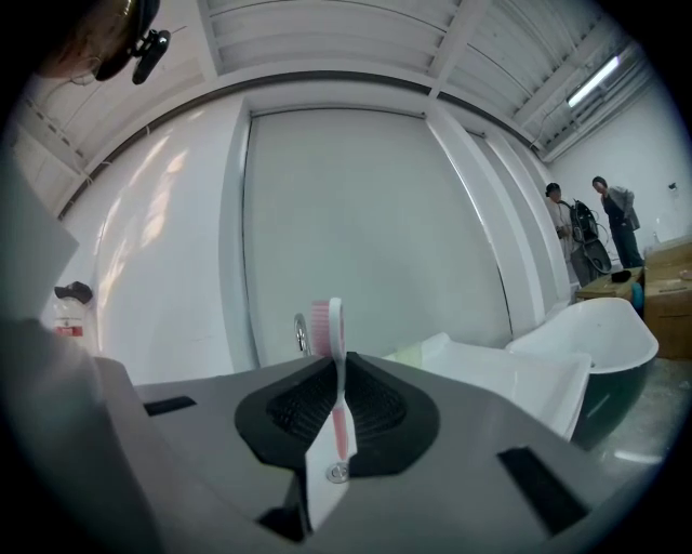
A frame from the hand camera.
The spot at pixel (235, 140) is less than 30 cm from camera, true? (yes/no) no
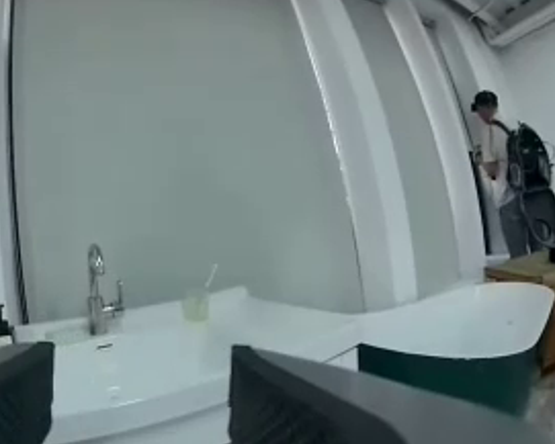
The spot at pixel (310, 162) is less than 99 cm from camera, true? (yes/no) no
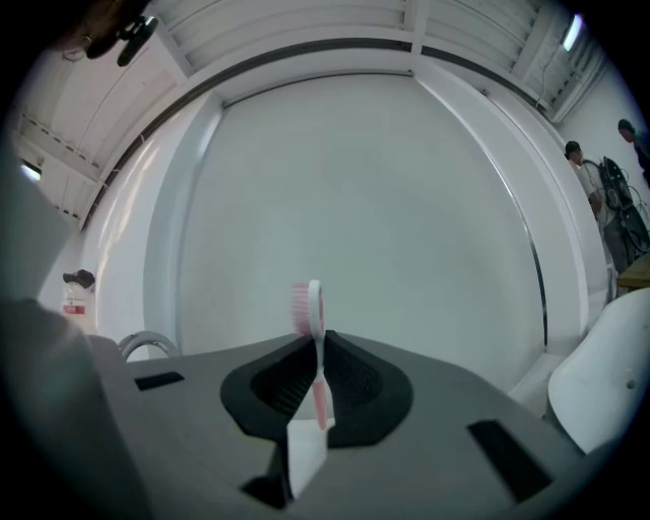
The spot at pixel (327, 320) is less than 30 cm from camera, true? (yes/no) no
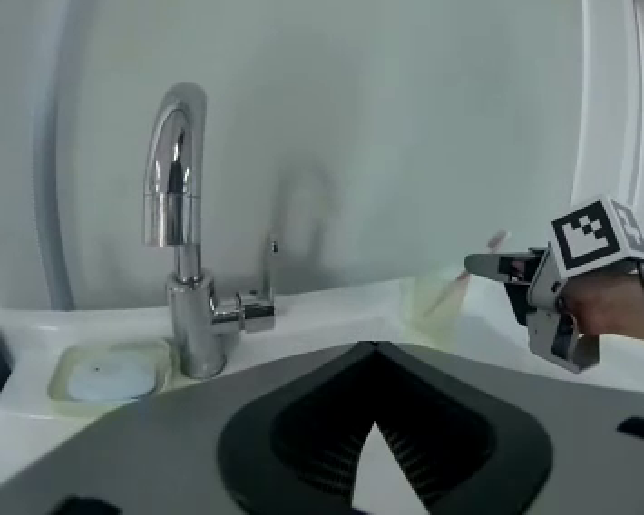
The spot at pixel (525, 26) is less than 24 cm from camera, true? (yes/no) no
